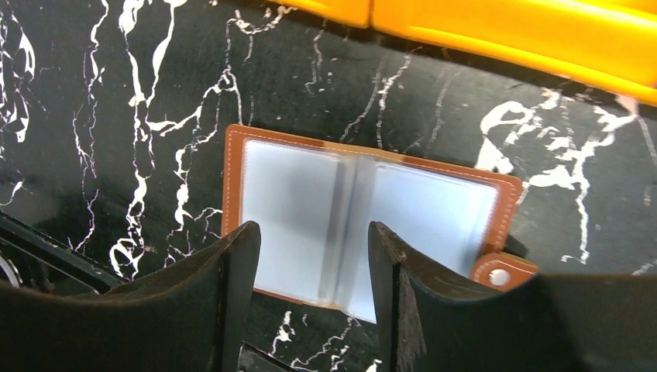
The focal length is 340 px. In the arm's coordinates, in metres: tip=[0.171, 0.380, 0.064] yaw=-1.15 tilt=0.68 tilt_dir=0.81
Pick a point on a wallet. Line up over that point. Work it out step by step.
Wallet: at (311, 186)
Where the gripper would land: (333, 206)
Error right in the image ≈ -0.012 m
Error up in the image ≈ 0.010 m
Image right, in the arm's axes = (cos(yaw), sin(yaw)) = (cos(-1.15), sin(-1.15)) = (0.408, -0.913)
Image up, in the arm's axes = (-sin(yaw), cos(yaw)) = (0.913, 0.408)
Move = error right × image right + error up × image up = -0.012 × (0.408, -0.913) + 0.010 × (0.913, 0.408) = (0.004, 0.015) m
Goal = tip + move = (0.171, 0.380) + (0.004, 0.015) = (0.175, 0.395) m
Length of the move = √(0.004² + 0.015²) = 0.016 m
Lined up already (within 0.02 m)? 0.016 < 0.02, so yes
